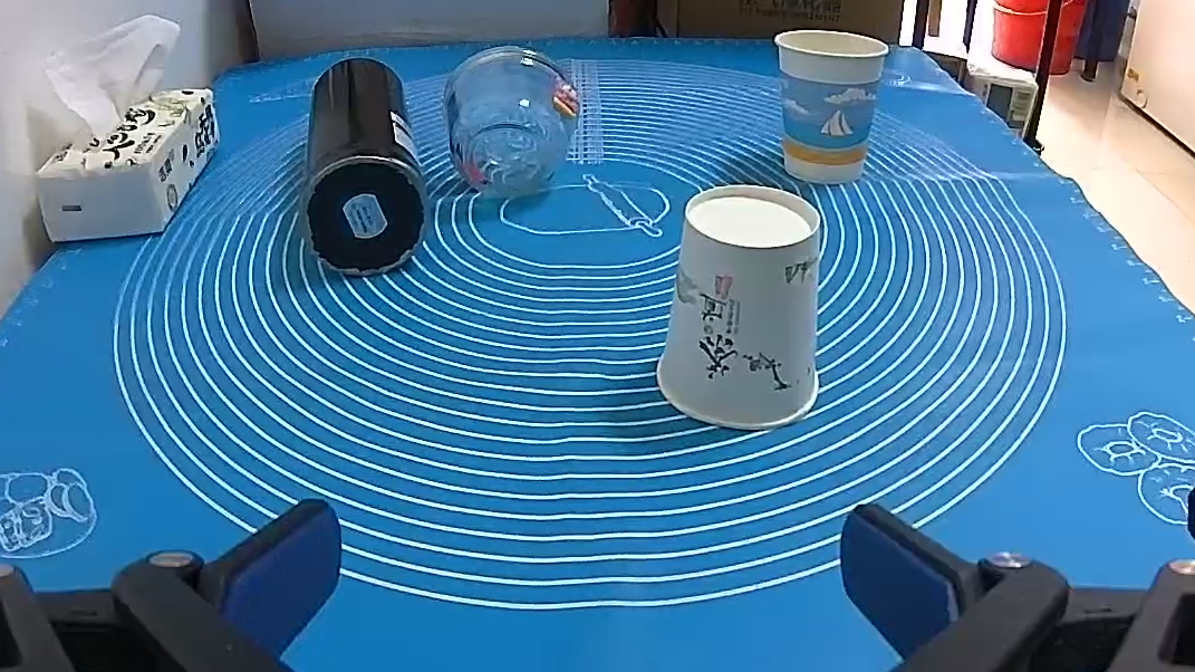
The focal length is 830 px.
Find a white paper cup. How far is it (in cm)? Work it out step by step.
Position in the image: (738, 363)
Edges: (736, 427), (741, 186)
Size in pixels = sqrt((741 - 736)**2 + (427 - 186)**2) = 241 px
Physical size ~ 9.5 cm
Depth = focal length * physical size / size in pixels = 830 * 9.5 / 241 = 32.7 cm
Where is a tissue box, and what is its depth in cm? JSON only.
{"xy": [112, 186], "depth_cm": 44.5}
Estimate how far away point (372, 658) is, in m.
0.24
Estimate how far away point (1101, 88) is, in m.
2.13
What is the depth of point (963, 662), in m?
0.07
